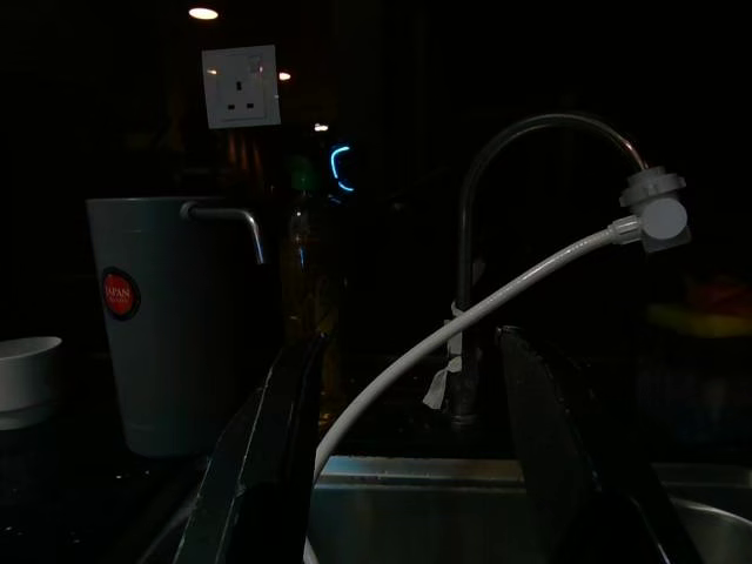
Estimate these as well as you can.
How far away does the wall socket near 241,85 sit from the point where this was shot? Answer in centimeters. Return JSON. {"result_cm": 51.8}
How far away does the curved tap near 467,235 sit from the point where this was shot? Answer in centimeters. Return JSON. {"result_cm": 46.0}
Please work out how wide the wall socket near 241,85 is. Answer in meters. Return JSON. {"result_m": 0.082}
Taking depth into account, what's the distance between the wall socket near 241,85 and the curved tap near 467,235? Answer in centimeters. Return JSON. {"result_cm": 29.3}
